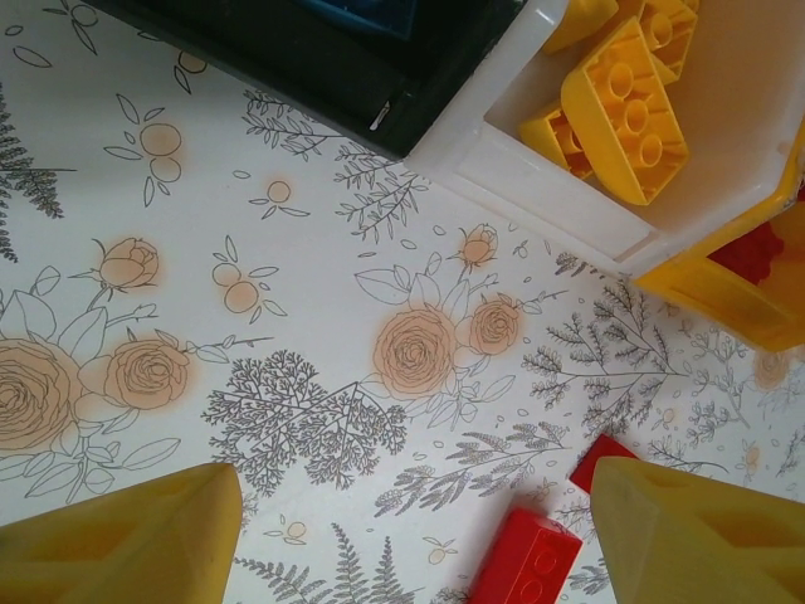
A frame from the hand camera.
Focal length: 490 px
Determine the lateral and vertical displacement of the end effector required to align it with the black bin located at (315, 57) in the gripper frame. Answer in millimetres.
To line the gripper up with the black bin located at (315, 57) in its own frame, it should move 30 millimetres left and 74 millimetres up.

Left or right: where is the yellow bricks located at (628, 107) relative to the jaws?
Right, judging by the image.

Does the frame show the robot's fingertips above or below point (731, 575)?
The robot's fingertips appear above point (731, 575) in the frame.

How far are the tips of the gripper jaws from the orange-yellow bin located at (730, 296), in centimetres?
21.4 centimetres, roughly.

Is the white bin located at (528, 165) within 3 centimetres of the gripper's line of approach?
No.

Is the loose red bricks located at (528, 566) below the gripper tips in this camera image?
Yes.

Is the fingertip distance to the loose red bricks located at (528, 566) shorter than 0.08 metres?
No.

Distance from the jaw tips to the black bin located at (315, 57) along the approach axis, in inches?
Roughly 3.7 inches.

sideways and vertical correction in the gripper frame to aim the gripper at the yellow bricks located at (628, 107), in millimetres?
Move the gripper 82 millimetres right and 58 millimetres up.

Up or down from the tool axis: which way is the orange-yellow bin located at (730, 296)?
The gripper should go down.

